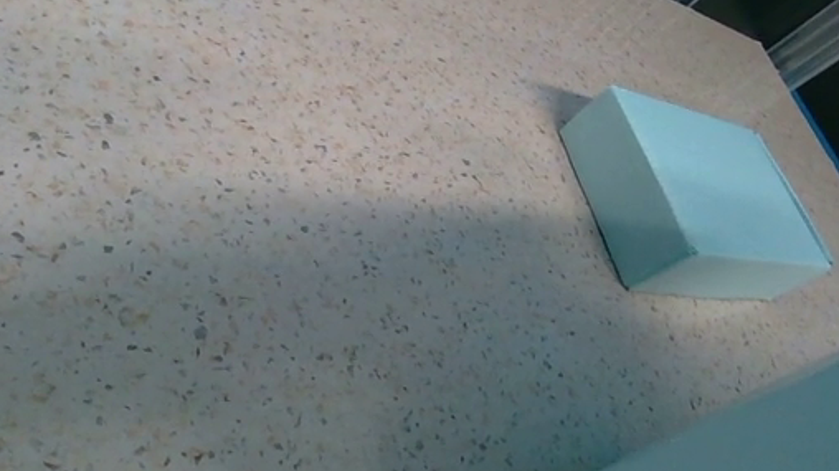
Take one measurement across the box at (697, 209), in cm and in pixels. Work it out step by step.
Physical size ≈ 13.2 cm
Edges: (644, 95), (739, 297)
Size in pixels = √((739 - 644)² + (297 - 95)²) = 223 px
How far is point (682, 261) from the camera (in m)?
0.311
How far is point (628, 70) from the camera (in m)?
0.466
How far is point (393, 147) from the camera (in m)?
0.293
